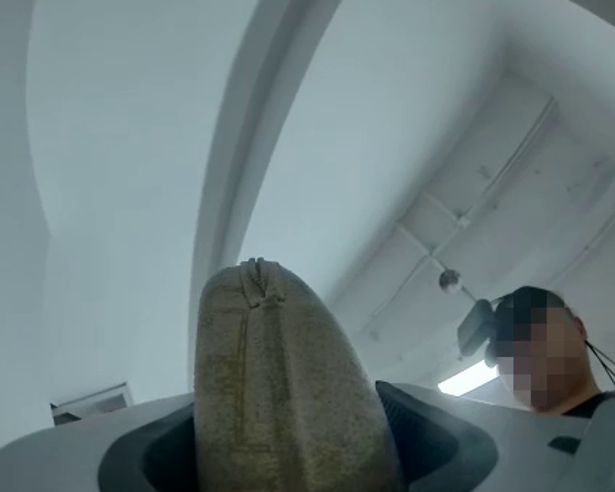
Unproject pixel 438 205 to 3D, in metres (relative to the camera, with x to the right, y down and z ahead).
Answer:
(1.201, -0.398, 1.876)

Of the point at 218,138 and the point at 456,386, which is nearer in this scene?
the point at 218,138

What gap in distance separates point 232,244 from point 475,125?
84.32 inches

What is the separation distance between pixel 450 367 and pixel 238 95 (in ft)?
9.53

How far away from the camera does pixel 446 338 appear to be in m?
2.01

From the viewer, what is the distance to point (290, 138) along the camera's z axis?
759 millimetres

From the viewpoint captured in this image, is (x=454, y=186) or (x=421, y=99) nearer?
(x=421, y=99)

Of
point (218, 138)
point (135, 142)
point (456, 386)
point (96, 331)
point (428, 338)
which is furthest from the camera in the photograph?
point (428, 338)

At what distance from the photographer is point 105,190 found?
58.1 centimetres

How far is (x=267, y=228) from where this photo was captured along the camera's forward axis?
1.02 meters

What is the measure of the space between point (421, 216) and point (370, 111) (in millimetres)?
1414

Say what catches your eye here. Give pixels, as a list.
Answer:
- glasses case (289, 444)

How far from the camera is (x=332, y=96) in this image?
73.0 centimetres

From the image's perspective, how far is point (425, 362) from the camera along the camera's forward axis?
85.44 inches

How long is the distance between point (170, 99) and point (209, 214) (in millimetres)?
496

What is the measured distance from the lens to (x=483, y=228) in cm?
171.2

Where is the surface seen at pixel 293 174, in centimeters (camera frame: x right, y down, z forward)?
(-5.5, -29.3, 89.4)

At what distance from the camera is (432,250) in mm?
1946
